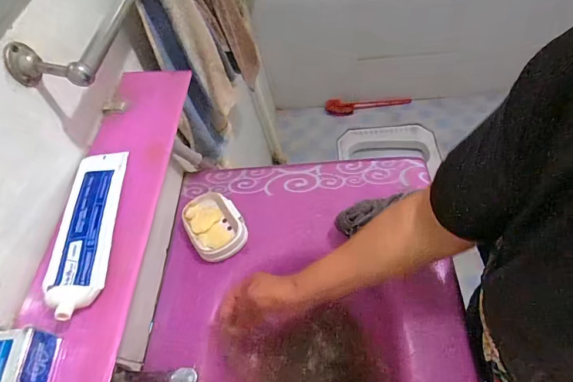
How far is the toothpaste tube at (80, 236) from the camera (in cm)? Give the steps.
Endpoints: (114, 153), (62, 321)
True size ≈ 18.4 cm
Size in the image = √((114 − 62)² + (321 − 153)²) = 176 px
Focal length ≈ 350 px
Distance from the camera = focal length × true size ÷ size in the image = 350 × 18.4 ÷ 176 = 36.6 cm
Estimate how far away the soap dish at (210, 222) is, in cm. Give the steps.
Endpoints: (196, 196), (232, 256)
True size ≈ 12.6 cm
Size in the image = √((232 − 196)² + (256 − 196)²) = 70 px
Distance from the camera = focal length × true size ÷ size in the image = 350 × 12.6 ÷ 70 = 63.0 cm
